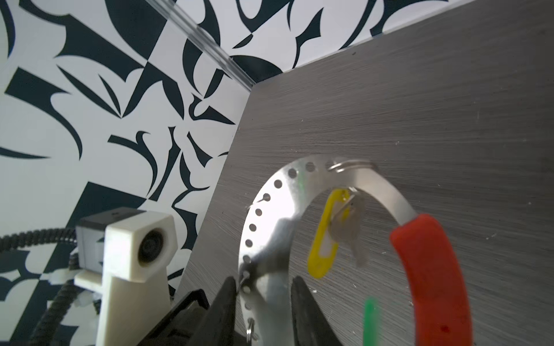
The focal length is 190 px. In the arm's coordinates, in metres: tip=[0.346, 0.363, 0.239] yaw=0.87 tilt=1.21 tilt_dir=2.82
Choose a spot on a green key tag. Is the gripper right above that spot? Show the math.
Green key tag: at (371, 320)
Going straight down, the gripper lands at: (261, 285)
Error right in the picture ≈ -0.029 m, ignoring height (the point only appears right of the landing spot because of the viewpoint)
Error up in the picture ≈ -0.018 m
Picture right, in the arm's axes = (cos(yaw), sin(yaw)) = (cos(0.87), sin(0.87)) = (0.645, 0.764)
Picture up, in the arm's axes = (-sin(yaw), cos(yaw)) = (-0.764, 0.645)
Move = error right × picture right + error up × picture up = -0.029 × (0.645, 0.764) + (-0.018) × (-0.764, 0.645) = (-0.005, -0.034) m
New position = tip + move = (0.346, 0.363) + (-0.005, -0.034) = (0.341, 0.329) m
Length of the move = √((-0.005)² + (-0.034)²) = 0.034 m
Lined up (within 0.02 m)? 0.034 ≥ 0.02, so no
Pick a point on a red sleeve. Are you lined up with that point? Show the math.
Red sleeve: at (431, 270)
Going straight down, the gripper lands at: (261, 285)
Error right in the picture ≈ 0.065 m
Error up in the picture ≈ 0.002 m
Picture right, in the arm's axes = (cos(yaw), sin(yaw)) = (cos(0.87), sin(0.87)) = (0.645, 0.764)
Picture up, in the arm's axes = (-sin(yaw), cos(yaw)) = (-0.764, 0.645)
Move = error right × picture right + error up × picture up = 0.065 × (0.645, 0.764) + 0.002 × (-0.764, 0.645) = (0.040, 0.051) m
New position = tip + move = (0.346, 0.363) + (0.040, 0.051) = (0.386, 0.414) m
Length of the move = √(0.040² + 0.051²) = 0.065 m
Lined up (within 0.02 m)? 0.065 ≥ 0.02, so no
